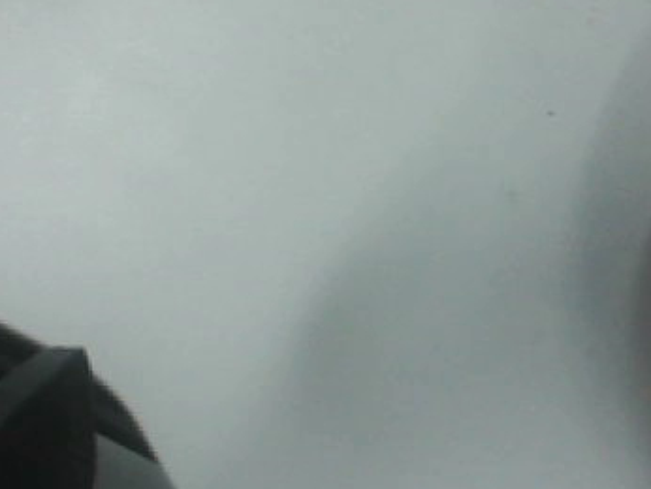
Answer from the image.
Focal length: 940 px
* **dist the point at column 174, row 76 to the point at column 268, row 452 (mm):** 100
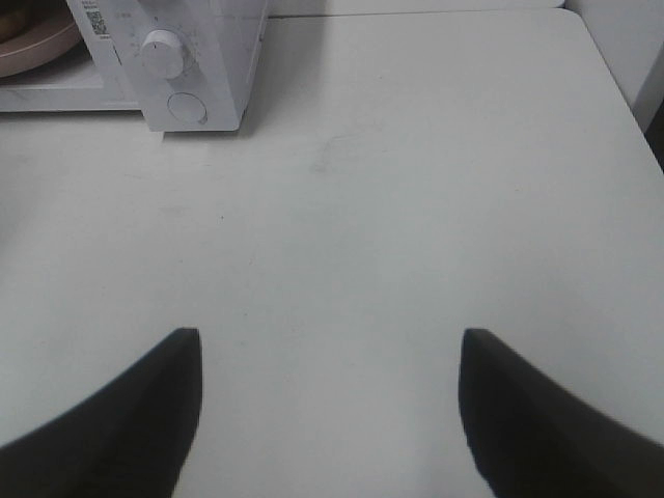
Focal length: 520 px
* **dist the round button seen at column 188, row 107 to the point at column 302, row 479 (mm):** 344
